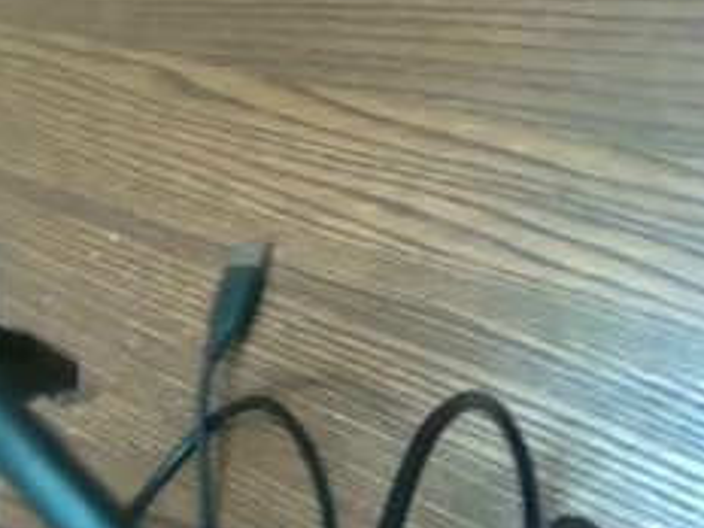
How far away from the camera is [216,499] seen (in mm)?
346

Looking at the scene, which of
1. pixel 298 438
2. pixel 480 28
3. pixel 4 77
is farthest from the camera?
pixel 4 77

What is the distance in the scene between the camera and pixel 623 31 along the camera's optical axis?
1.151 feet

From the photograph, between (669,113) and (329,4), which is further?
(329,4)

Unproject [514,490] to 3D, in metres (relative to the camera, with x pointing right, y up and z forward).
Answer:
(0.048, -0.068, 0.311)

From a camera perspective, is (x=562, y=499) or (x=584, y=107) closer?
(x=562, y=499)

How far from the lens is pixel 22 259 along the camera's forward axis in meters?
0.418

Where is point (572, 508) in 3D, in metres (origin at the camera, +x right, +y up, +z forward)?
(0.063, -0.071, 0.304)

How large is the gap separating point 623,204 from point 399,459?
10.9 centimetres

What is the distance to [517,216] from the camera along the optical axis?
1.121 feet

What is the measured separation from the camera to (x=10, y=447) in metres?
0.087

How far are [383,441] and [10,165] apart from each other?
0.226 m

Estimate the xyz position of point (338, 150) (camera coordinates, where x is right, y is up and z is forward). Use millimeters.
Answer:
(-6, 44, 377)

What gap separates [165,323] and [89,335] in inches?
1.42

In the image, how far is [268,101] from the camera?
0.398 m

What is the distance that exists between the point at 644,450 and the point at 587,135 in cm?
10.6

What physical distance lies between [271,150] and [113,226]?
0.076 meters

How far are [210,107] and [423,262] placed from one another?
0.122 meters

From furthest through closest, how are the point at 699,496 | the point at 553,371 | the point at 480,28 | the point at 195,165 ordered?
the point at 195,165
the point at 480,28
the point at 553,371
the point at 699,496

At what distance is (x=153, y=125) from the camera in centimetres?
41.7

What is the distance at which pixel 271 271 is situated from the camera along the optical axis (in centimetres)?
36.9

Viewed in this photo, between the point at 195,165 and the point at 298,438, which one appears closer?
the point at 298,438

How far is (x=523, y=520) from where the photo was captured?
308 millimetres
